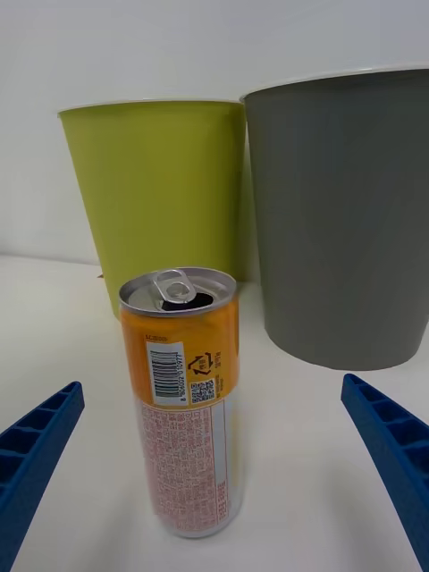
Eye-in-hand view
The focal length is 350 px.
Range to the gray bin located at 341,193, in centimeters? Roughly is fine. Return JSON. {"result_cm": 25}
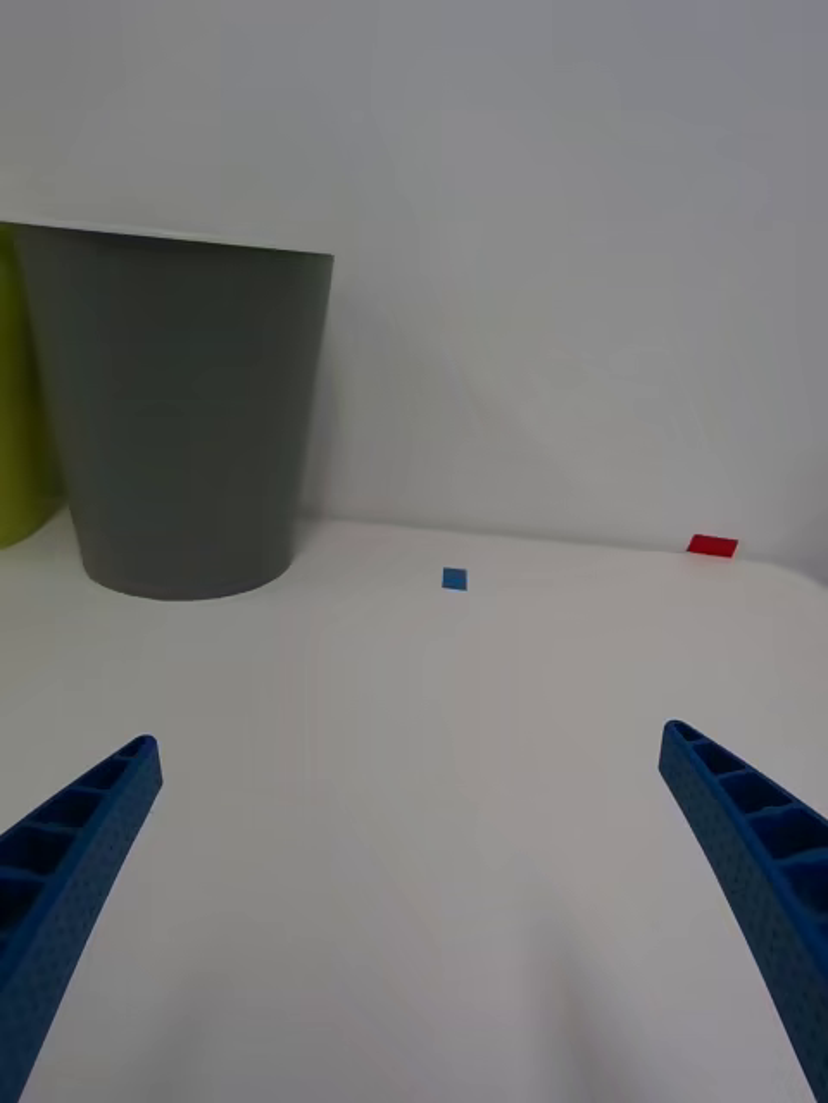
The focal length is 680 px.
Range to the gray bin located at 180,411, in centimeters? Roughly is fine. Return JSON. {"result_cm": 40}
